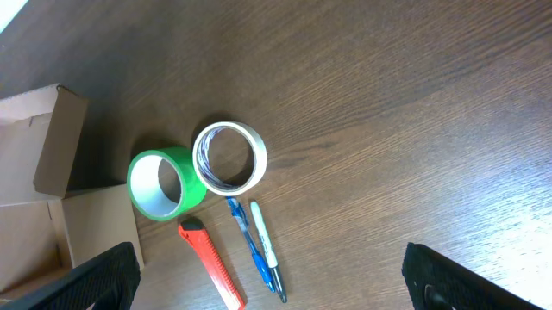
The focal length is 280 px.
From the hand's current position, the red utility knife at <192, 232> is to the left.
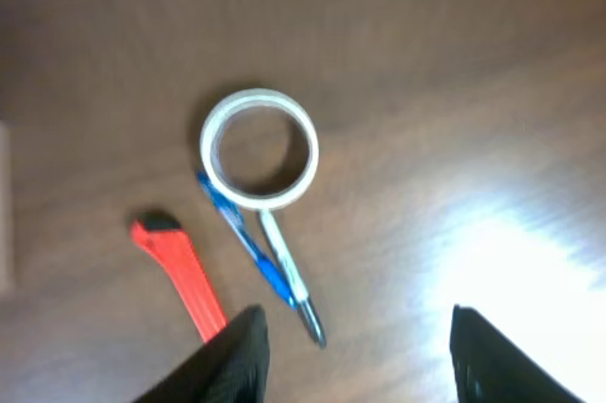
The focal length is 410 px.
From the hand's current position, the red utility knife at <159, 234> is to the left.
